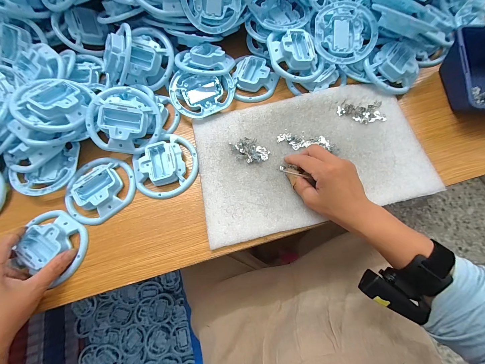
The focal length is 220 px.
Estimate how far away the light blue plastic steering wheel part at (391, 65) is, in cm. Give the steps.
Edge pixels: (364, 68), (419, 68)
Physical size ≈ 9.0 cm
Size in pixels = 419 − 364 = 55 px
Distance = focal length × physical size / size in pixels = 220 × 9.0 / 55 = 36.0 cm
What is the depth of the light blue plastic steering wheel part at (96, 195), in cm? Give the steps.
Edge pixels: (66, 190), (136, 190)
Physical size ≈ 10.4 cm
Size in pixels = 136 − 66 = 70 px
Distance = focal length × physical size / size in pixels = 220 × 10.4 / 70 = 32.7 cm
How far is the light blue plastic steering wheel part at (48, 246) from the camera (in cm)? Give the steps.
Edge pixels: (72, 217), (29, 274)
Physical size ≈ 9.7 cm
Size in pixels = √((72 − 29)² + (274 − 217)²) = 71 px
Distance = focal length × physical size / size in pixels = 220 × 9.7 / 71 = 30.1 cm
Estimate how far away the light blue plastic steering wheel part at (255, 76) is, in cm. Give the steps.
Edge pixels: (232, 77), (279, 77)
Physical size ≈ 8.3 cm
Size in pixels = 279 − 232 = 47 px
Distance = focal length × physical size / size in pixels = 220 × 8.3 / 47 = 38.9 cm
